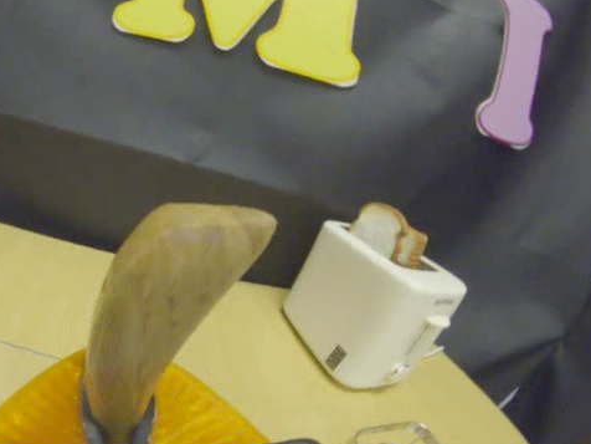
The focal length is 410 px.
Input: hey which is further back, the point at (x=240, y=440) or the point at (x=421, y=391)
Reply in plain English.
Output: Comparing the point at (x=421, y=391) and the point at (x=240, y=440), the more distant object is the point at (x=421, y=391).
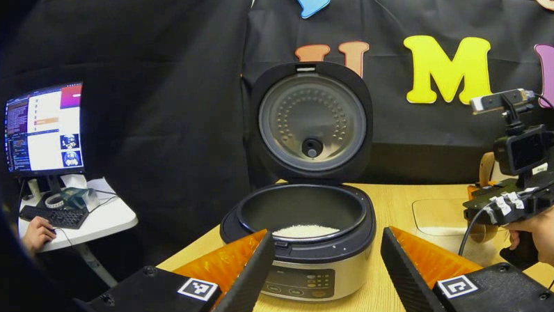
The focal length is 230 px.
Input: hey which is further back, the point at (x=394, y=146) or the point at (x=273, y=293)
Reply in plain English.
Output: Comparing the point at (x=273, y=293) and the point at (x=394, y=146), the more distant object is the point at (x=394, y=146).
